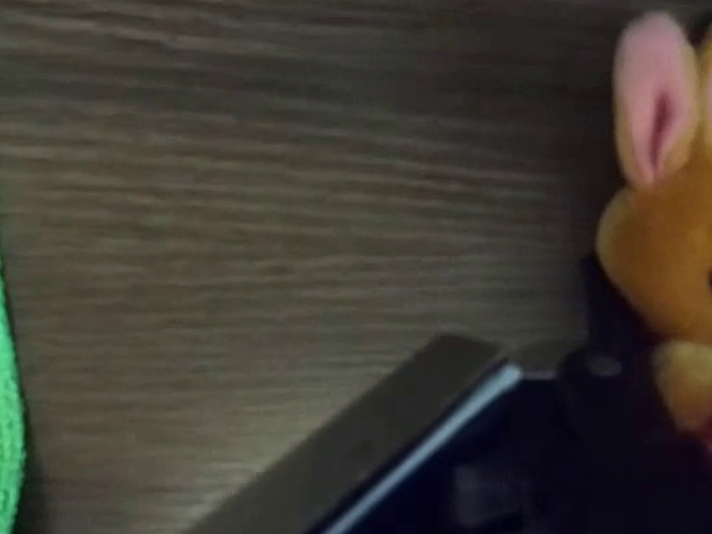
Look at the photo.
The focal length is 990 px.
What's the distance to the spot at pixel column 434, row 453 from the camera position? 111 mm
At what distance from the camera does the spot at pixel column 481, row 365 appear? 124 mm
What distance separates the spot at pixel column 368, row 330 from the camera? 180 mm
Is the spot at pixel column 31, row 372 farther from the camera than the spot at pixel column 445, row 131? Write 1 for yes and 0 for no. 1
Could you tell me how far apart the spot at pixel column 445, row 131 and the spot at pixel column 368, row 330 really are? 39 mm
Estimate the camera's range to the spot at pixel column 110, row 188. 172 mm
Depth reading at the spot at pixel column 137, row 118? 167 mm
